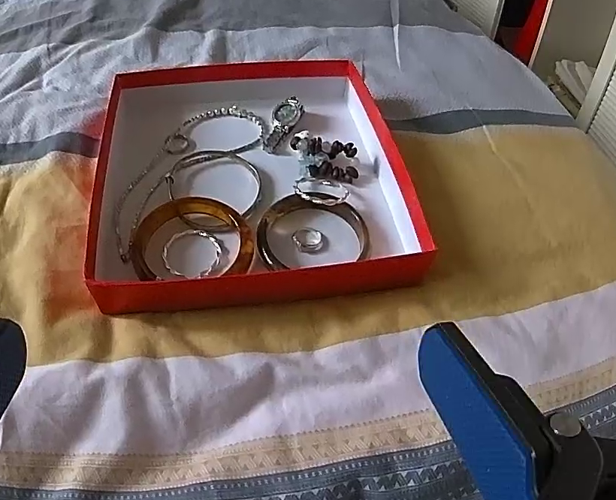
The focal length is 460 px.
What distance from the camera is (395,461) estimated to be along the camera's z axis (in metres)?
0.22

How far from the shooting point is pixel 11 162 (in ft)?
1.02

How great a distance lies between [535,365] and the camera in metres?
0.26

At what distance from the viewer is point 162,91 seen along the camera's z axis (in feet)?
1.19

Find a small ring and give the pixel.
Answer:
(306, 242)

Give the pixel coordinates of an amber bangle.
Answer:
(153, 224)

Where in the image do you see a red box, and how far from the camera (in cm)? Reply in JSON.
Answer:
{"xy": [377, 128], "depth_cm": 34.3}

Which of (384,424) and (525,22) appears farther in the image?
(525,22)

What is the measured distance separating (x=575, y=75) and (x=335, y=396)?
141.5 centimetres

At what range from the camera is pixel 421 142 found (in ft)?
1.23

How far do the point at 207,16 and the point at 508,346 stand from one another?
1.555ft

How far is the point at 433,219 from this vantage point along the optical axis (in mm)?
325

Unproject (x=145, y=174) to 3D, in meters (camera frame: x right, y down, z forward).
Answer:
(-0.120, -0.055, 0.325)

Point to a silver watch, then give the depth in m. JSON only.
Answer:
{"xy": [285, 113], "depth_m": 0.371}

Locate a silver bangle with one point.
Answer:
(251, 179)

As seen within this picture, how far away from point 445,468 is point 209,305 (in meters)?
0.16

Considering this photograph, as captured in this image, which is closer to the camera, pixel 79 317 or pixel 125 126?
pixel 79 317

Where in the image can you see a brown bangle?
(352, 230)

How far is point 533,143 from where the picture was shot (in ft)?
1.29

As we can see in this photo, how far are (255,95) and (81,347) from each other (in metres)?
0.26

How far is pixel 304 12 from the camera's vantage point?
524mm

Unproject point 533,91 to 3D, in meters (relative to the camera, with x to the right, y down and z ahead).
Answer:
(0.265, -0.168, 0.462)

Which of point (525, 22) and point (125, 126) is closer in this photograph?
point (125, 126)
